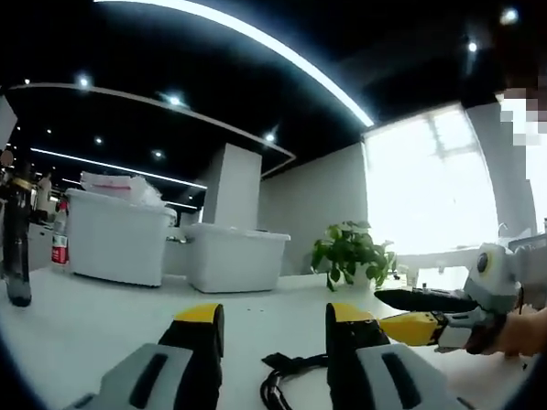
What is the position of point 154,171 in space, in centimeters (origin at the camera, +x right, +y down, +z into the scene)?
(-317.3, -91.4, 440.4)

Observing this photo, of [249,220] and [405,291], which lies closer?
[405,291]

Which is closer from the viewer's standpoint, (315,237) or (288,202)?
(315,237)

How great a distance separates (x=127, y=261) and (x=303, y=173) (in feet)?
11.616

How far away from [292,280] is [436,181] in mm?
2148

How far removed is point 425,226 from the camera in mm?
1780

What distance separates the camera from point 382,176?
242.0 centimetres

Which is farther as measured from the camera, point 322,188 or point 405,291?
point 322,188

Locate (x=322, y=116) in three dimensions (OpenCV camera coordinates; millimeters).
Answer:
(761, -1400, 2764)

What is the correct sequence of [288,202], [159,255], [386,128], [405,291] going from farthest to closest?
[288,202], [386,128], [159,255], [405,291]

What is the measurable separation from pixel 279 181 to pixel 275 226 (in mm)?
1019

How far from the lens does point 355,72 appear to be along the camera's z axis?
1812 millimetres

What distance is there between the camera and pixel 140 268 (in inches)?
19.64

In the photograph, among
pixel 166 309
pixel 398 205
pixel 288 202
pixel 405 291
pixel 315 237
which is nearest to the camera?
pixel 405 291

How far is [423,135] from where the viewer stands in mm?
1918

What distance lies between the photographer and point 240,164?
10.630ft

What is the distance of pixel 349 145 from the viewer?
2.950 m

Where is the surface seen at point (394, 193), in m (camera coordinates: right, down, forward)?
(1.615, -0.165, 2.223)

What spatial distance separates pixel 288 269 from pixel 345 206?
1.596 m

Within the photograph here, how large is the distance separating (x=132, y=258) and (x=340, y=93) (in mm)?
2323

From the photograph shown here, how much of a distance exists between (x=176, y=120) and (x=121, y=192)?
307.3 centimetres

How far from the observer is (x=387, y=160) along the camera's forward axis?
2.396 m

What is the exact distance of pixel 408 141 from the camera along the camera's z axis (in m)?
2.126
